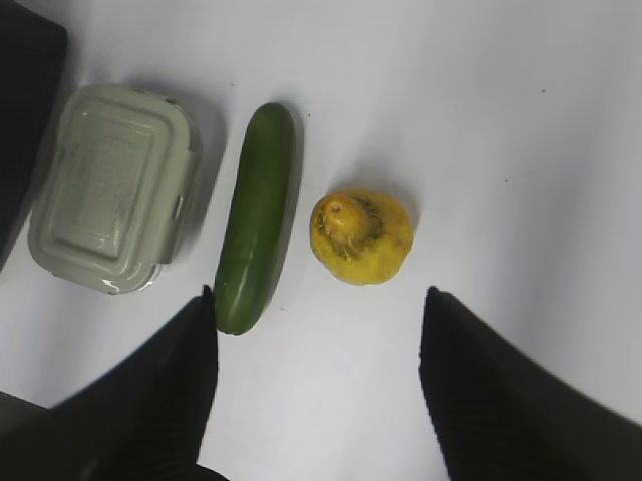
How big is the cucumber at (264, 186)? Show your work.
Actual size ≈ 17.6 cm
Endpoints: (234, 333), (282, 106)
Size in pixels = √((282 − 234)² + (333 − 106)²) = 232 px
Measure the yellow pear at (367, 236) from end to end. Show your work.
Actual size ≈ 7.0 cm
Endpoints: (311, 236), (412, 236)
Size in pixels = 412 − 311 = 101 px
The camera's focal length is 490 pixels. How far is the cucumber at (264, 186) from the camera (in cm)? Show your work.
Distance = focal length × actual size ÷ size in pixels = 490 × 17.6 ÷ 232 = 37.2 cm
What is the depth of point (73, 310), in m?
0.424
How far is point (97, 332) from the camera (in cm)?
41.9
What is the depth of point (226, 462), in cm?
39.7
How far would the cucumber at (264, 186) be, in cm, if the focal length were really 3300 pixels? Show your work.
Distance = focal length × actual size ÷ size in pixels = 3300 × 17.6 ÷ 232 = 250.3 cm
